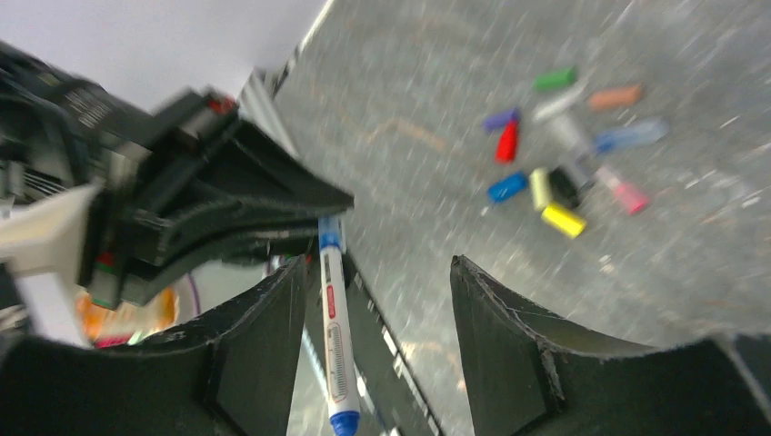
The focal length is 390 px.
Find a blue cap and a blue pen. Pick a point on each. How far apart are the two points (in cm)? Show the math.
Blue cap: at (512, 183), depth ≈ 33.1 cm
Blue pen: at (341, 372), depth ≈ 15.8 cm
Offset in the image plane ≈ 15.6 cm
Depth offset = 33.1 − 15.8 = 17.3 cm
Straight-line distance = √(offset in the image plane² + depth offset²) = √(15.6² + 17.3²) = 23.3 cm
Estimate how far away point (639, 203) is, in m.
0.274
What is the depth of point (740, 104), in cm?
24.9
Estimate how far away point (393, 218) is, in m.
0.431
